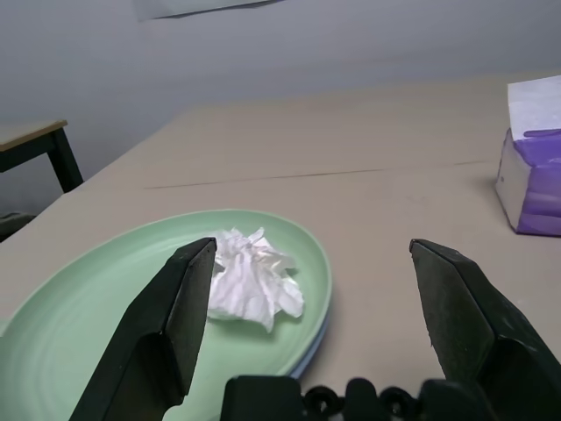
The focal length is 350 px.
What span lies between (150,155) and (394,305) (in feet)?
1.705

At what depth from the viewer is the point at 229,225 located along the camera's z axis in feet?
0.926

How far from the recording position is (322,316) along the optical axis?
0.558ft

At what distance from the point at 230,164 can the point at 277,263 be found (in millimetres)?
317

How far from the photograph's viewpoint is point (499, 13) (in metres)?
1.101

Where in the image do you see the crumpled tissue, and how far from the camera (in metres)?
(250, 278), 0.182 metres

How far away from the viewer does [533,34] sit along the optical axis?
3.709ft

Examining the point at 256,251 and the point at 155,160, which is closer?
the point at 256,251

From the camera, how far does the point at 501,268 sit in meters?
0.236

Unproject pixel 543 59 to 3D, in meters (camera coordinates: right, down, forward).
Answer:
(0.896, -0.531, 1.168)

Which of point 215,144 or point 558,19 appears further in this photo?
point 558,19

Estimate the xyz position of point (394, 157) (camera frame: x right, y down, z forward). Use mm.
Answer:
(147, -73, 449)

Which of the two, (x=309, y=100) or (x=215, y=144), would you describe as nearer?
(x=215, y=144)

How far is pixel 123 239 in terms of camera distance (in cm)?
28.1

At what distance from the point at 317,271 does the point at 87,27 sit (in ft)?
4.698

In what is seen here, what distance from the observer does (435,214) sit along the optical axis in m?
0.310

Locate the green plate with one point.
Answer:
(96,306)

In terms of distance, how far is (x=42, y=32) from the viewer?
124.4 cm
